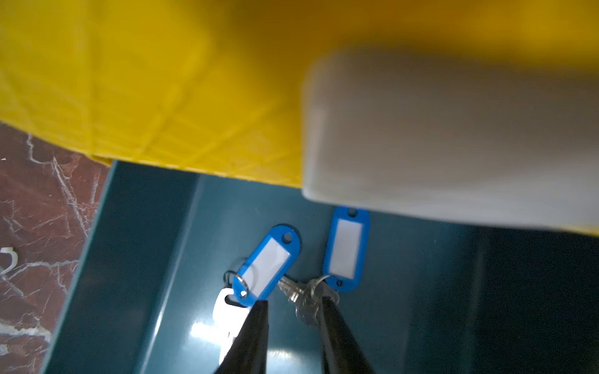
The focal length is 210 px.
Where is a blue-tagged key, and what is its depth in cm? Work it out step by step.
Pixel: (263, 269)
Endpoints: (251, 254), (281, 277)
Span in the image = √((281 - 251)² + (277 - 254)²) = 38 px
Actual span ≈ 2.2 cm
Depth = focal length · actual span / span in the image = 210 · 2.2 / 38 = 12.2 cm
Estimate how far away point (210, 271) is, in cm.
13.0
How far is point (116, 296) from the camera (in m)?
0.101
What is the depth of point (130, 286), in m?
0.108
